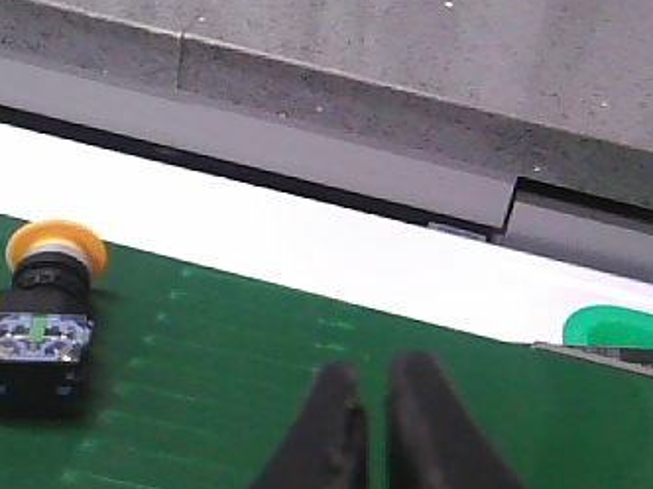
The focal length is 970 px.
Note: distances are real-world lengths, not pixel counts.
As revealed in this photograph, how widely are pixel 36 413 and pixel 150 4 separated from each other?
328 millimetres

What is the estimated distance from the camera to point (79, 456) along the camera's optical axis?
1.137 ft

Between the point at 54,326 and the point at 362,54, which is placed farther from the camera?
the point at 362,54

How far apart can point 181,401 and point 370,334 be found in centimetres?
9.0

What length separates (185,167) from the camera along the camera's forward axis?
2.096ft

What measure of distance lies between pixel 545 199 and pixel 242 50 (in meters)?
0.210

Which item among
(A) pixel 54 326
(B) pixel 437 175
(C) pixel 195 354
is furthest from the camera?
(B) pixel 437 175

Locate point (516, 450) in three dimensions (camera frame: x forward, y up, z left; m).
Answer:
(0.380, -0.080, -0.074)

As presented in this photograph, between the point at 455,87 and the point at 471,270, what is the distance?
11.3 centimetres

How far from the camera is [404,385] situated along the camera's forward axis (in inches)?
4.03

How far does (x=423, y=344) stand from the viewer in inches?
16.65

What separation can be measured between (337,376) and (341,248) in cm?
48.1

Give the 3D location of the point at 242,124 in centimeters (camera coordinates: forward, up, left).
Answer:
(61.1, 7.6, 5.3)

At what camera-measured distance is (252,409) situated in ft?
1.237

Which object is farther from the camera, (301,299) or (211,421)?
(301,299)

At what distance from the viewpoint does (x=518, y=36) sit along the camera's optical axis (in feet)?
2.204

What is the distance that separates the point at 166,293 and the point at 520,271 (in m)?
0.260

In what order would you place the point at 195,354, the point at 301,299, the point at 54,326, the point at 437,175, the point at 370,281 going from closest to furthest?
the point at 54,326, the point at 195,354, the point at 301,299, the point at 370,281, the point at 437,175

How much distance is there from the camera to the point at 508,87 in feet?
1.957

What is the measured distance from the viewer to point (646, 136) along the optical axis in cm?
57.1

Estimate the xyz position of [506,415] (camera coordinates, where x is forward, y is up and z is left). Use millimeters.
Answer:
(394, -69, -73)

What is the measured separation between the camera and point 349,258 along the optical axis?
0.583 metres

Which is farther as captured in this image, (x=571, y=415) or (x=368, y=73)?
(x=368, y=73)
